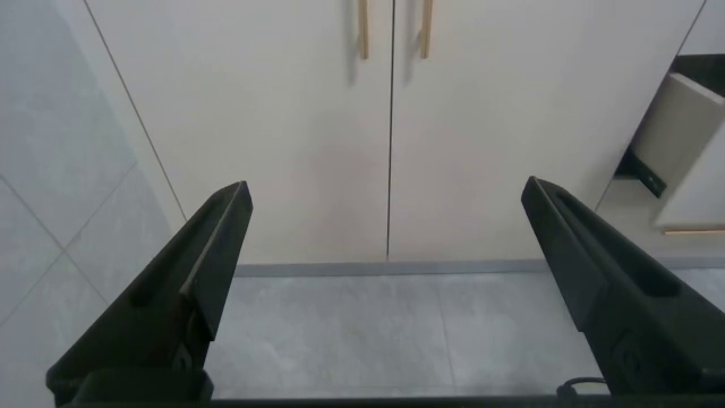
If you measured from the camera, would the surface at (271, 340) or the cupboard doors at (390, 125) be closer? Reply in plain English.
Answer:
Depth-wise, of the surface at (271, 340) and the cupboard doors at (390, 125), the nearer is the cupboard doors at (390, 125).
What is the distance between the camera and the surface at (333, 49)? Reply in plain English.
Answer:
From the lens, the surface at (333, 49) is about 0.512 m away.
From where this photo was taken, how far away is the surface at (347, 287)? Reply in plain English.
Answer:
In this image, the depth of the surface at (347, 287) is roughly 0.912 m.
